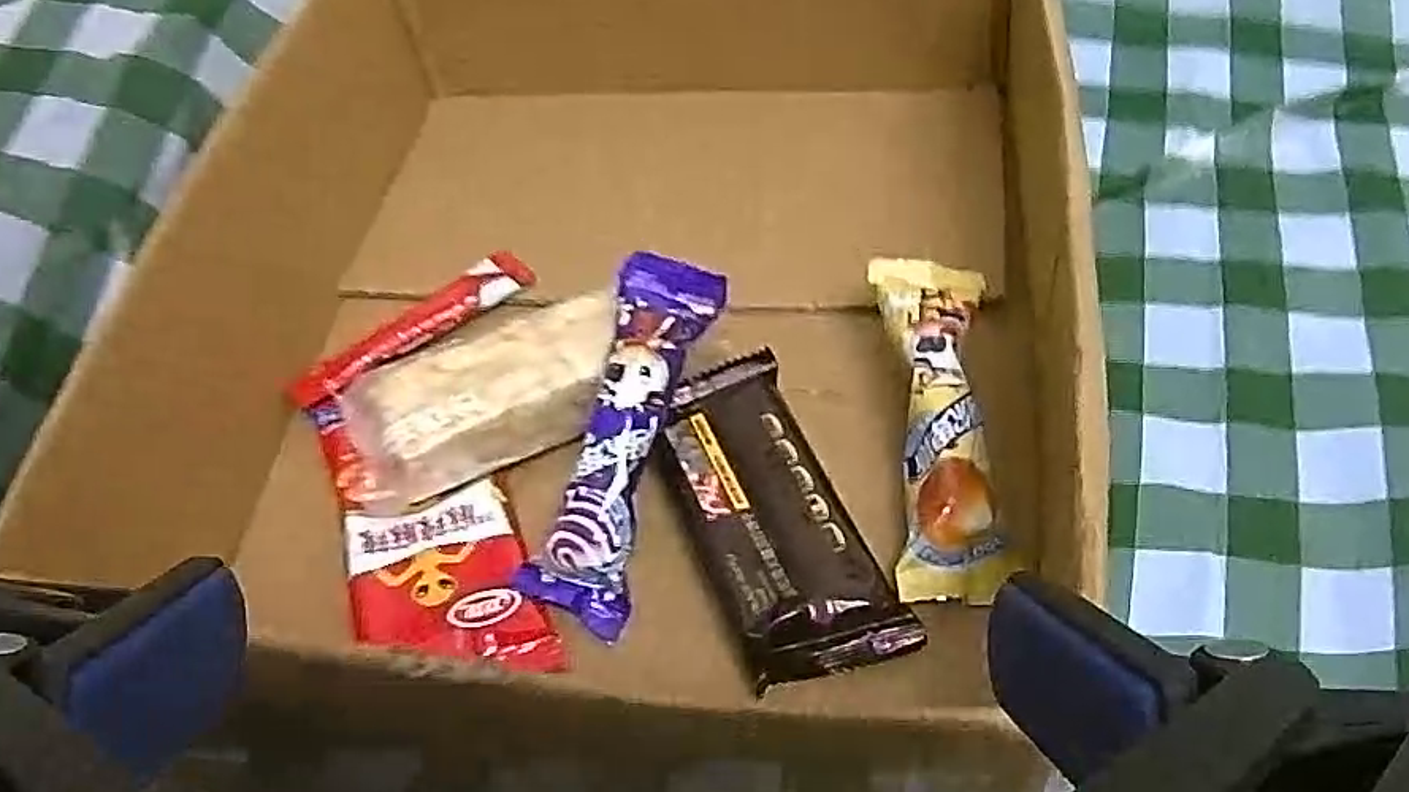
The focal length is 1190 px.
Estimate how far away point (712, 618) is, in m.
0.341
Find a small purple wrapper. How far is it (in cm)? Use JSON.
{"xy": [669, 298], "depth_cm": 37.3}
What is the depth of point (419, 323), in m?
0.436
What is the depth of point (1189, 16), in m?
0.524
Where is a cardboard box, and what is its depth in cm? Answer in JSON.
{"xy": [783, 83], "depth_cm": 50.9}
